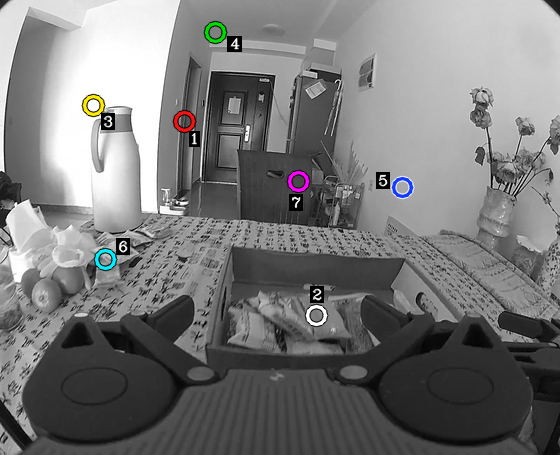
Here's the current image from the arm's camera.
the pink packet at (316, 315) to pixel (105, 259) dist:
36 centimetres
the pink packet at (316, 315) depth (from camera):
32 centimetres
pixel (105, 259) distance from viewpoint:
39 centimetres
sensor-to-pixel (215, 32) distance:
326 centimetres
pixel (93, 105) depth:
213 centimetres
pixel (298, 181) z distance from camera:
131 centimetres
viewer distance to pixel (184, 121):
354 centimetres
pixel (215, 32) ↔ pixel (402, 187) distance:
389 centimetres
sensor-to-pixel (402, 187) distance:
154 centimetres
